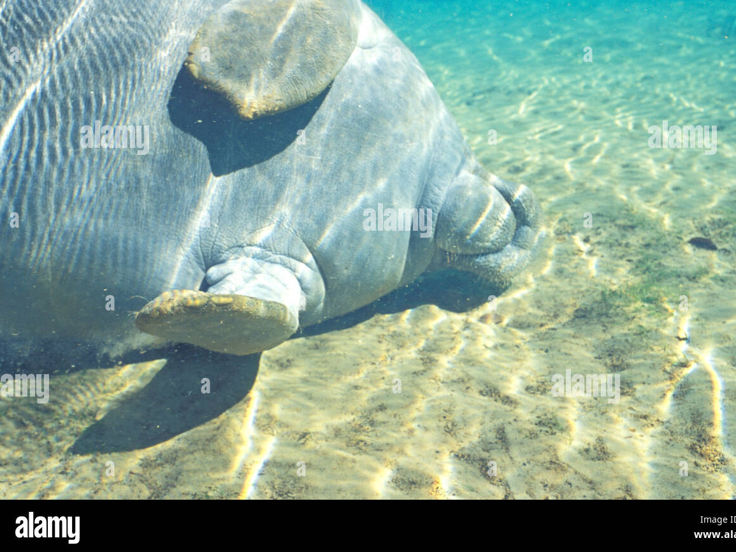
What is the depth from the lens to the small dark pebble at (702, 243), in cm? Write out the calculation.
Edge pixels: (687, 241), (717, 247)
True size across the view ≈ 31.0 cm
Size in the image = √((717 - 687)² + (247 - 241)²) = 31 px
Focal length ≈ 520 px
Depth = focal length × true size / size in the image = 520 × 31.0 / 31 = 520.0 cm
